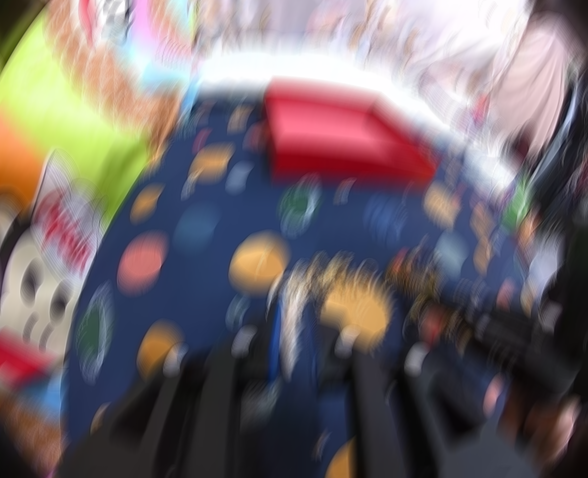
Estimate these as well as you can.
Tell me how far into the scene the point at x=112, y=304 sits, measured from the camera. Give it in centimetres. 13.7 centimeters
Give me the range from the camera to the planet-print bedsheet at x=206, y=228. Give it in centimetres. 20.0 centimeters
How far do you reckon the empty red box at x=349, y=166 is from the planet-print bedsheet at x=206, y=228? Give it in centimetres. 17.8 centimeters
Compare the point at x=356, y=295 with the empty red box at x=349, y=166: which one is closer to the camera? The point at x=356, y=295
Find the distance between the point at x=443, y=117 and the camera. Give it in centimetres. 62.7 centimeters
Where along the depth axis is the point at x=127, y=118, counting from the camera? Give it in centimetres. 22.0 centimeters
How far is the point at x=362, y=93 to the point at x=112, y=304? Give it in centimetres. 64.0 centimeters
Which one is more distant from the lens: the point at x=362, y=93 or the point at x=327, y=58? The point at x=327, y=58
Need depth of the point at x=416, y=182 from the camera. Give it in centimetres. 29.4 centimeters
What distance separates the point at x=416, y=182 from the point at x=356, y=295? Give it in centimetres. 21.4 centimeters
